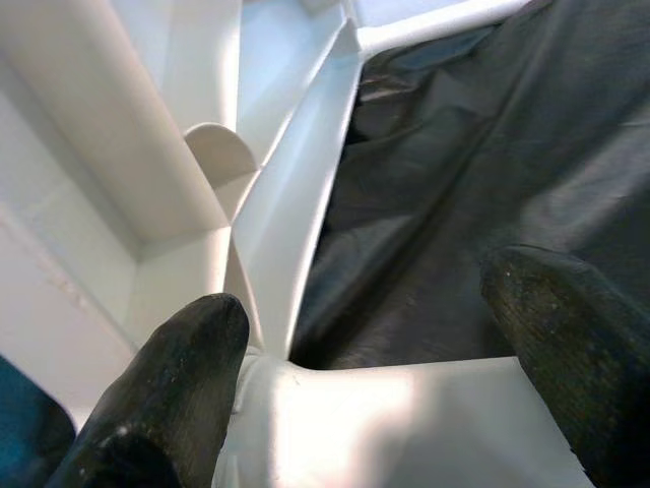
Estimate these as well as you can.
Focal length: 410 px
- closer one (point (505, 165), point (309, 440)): point (309, 440)
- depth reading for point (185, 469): 7 centimeters
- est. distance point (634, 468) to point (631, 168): 23 centimeters
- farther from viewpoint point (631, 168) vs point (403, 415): point (631, 168)
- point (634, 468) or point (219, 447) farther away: point (219, 447)
